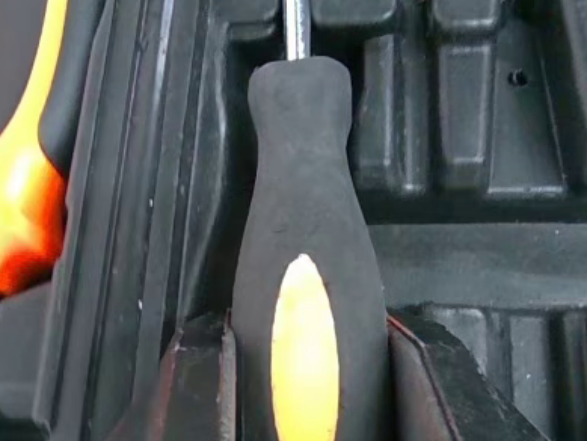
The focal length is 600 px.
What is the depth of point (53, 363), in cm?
9.6
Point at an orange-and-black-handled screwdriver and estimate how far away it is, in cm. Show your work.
Position in the image: (302, 358)
Edges: (236, 275), (378, 271)
Size in pixels = √((378 − 236)² + (275 − 271)²) = 142 px
Physical size ≈ 2.0 cm
Distance = focal length × physical size ÷ size in pixels = 600 × 2.0 ÷ 142 = 8.5 cm
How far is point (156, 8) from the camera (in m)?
0.115
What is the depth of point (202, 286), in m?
0.103
